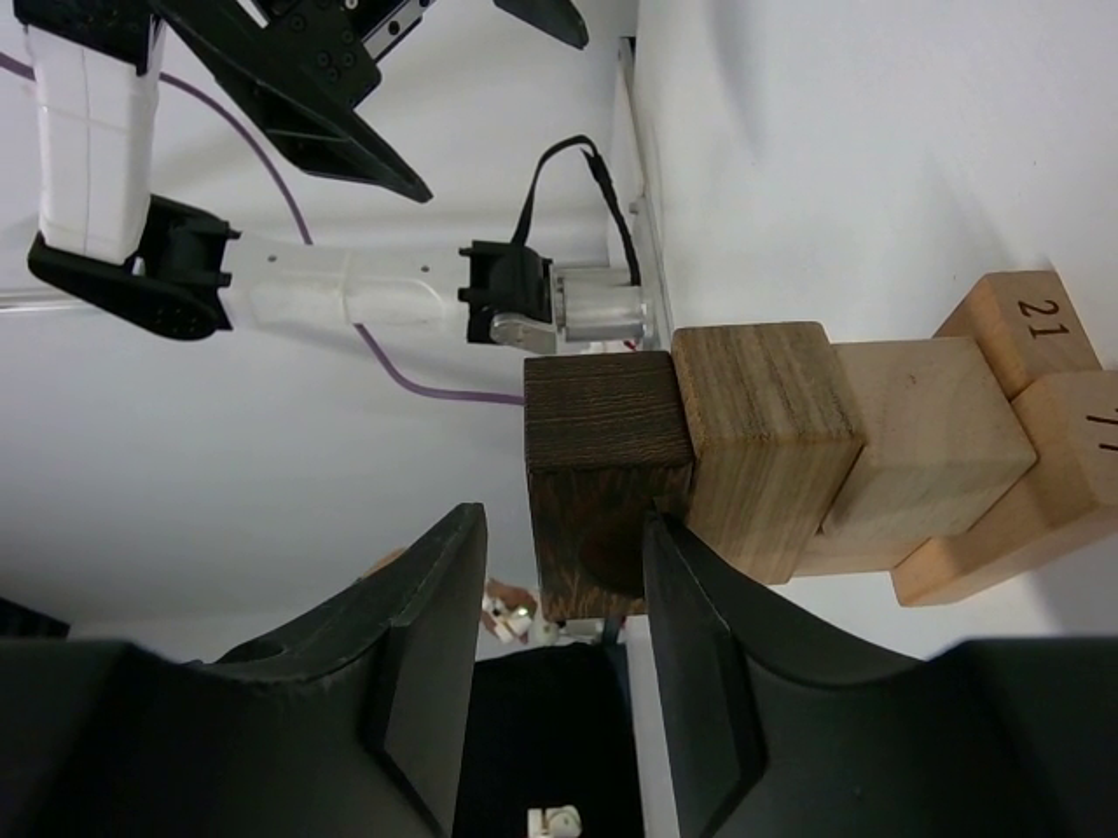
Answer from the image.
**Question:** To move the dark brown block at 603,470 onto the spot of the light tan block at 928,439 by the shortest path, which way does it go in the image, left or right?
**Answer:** Right.

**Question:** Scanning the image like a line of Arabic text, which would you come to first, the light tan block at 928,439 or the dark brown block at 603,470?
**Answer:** The light tan block.

